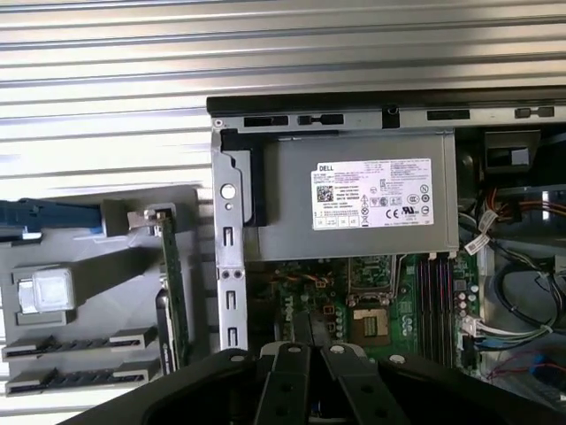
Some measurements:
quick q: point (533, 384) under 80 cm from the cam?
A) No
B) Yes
B) Yes
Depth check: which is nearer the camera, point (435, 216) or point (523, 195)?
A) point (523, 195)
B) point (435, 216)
B) point (435, 216)
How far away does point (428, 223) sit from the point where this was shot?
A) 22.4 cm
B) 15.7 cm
A) 22.4 cm
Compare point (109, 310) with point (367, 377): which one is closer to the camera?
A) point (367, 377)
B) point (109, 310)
A) point (367, 377)
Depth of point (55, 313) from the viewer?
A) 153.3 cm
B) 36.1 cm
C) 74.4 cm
B) 36.1 cm
